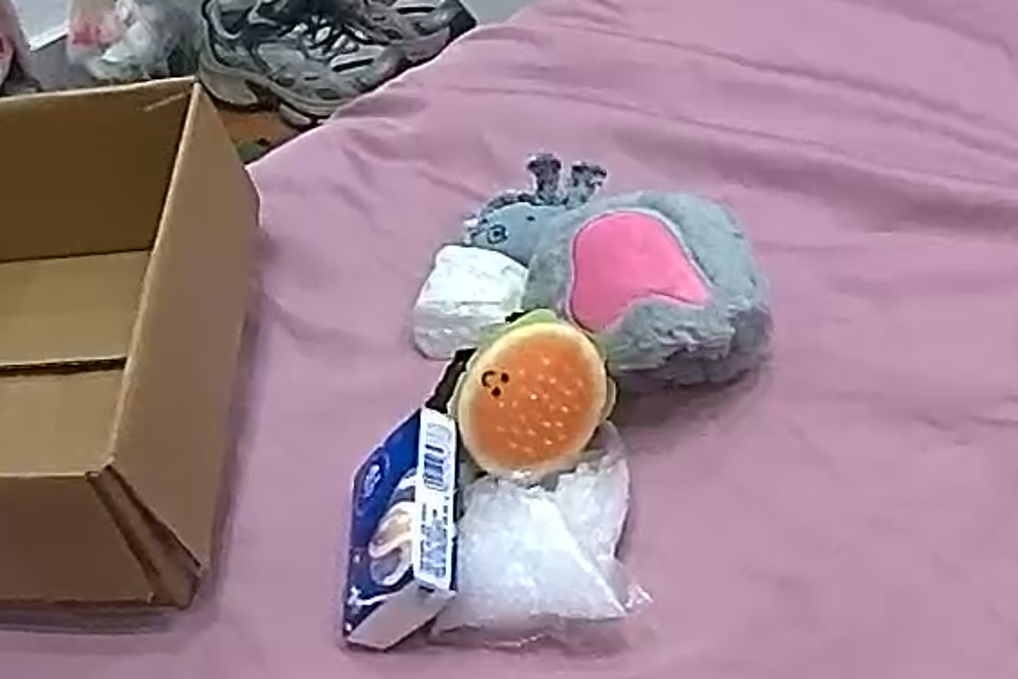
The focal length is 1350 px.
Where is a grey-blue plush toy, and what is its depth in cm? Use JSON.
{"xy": [656, 280], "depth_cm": 47.5}
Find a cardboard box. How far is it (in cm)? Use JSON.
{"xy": [15, 362], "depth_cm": 57.1}
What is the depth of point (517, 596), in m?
0.441
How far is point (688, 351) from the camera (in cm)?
47.5
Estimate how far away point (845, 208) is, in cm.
55.9
